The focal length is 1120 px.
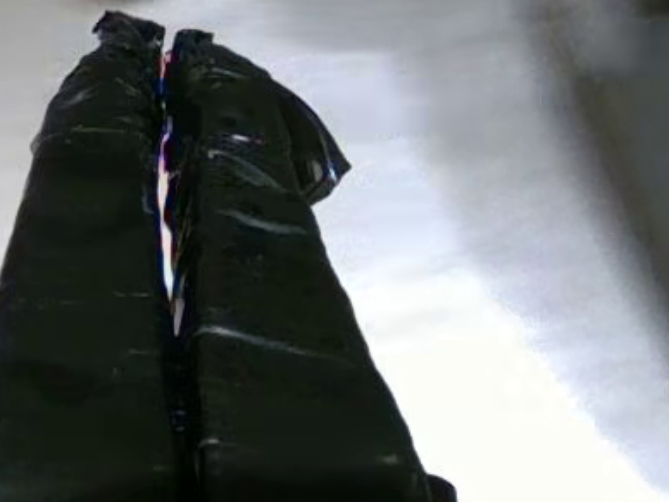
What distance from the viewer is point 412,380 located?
52.1 centimetres

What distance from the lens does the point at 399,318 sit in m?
0.54

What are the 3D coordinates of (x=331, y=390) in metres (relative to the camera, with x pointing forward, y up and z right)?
(0.088, -0.010, -0.001)

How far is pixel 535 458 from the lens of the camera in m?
0.51

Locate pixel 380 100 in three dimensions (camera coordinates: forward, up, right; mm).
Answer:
(621, 80, 23)

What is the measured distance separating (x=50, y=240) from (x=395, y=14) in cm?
57.9

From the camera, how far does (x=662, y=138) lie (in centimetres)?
50.6

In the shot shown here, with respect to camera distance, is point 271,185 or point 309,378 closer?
point 309,378

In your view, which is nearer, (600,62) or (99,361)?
(99,361)

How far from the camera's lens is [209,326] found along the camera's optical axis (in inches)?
3.58

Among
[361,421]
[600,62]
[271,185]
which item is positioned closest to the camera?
[361,421]

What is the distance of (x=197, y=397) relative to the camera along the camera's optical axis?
0.09 metres

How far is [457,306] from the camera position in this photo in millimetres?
550

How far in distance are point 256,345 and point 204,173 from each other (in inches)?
0.94

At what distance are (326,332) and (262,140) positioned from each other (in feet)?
0.09

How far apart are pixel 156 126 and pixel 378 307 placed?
16.73 inches

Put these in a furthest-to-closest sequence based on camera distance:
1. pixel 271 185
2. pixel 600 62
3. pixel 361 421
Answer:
1. pixel 600 62
2. pixel 271 185
3. pixel 361 421

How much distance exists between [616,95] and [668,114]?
0.04 metres

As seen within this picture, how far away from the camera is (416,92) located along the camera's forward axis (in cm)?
62.7

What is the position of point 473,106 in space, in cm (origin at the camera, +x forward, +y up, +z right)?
(62.6, 7.7, 7.0)

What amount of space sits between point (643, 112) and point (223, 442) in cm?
46.2

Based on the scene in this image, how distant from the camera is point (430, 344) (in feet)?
1.75

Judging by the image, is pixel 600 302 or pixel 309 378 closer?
pixel 309 378
